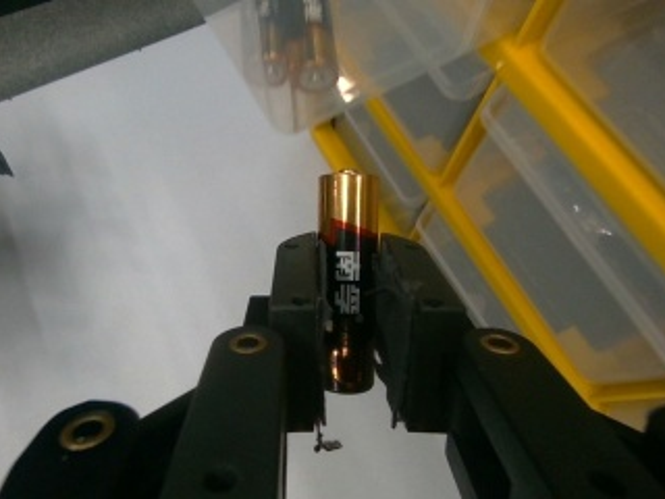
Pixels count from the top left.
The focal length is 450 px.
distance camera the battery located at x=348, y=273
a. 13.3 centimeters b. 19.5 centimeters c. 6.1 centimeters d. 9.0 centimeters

d.

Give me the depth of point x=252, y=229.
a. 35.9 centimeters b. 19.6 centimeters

a.

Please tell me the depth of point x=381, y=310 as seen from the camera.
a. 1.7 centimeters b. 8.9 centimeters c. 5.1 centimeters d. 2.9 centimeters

b.

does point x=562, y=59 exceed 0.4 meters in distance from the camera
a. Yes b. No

b.

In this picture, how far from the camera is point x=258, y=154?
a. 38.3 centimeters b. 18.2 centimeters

a.

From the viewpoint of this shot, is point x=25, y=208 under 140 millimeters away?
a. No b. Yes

a.

